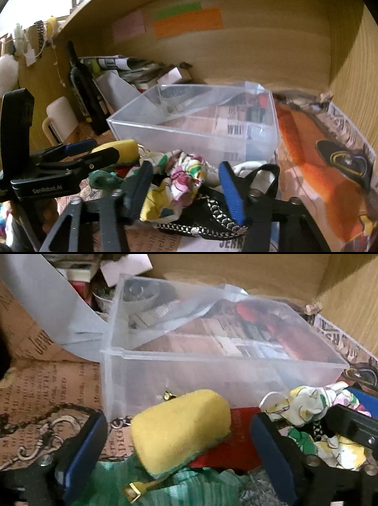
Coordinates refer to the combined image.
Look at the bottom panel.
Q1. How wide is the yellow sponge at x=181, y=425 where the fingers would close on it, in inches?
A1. 1.5 inches or so.

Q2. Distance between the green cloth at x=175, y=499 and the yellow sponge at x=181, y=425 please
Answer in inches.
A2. 1.6 inches or so.

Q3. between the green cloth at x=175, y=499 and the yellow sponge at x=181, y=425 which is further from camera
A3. It's the yellow sponge.

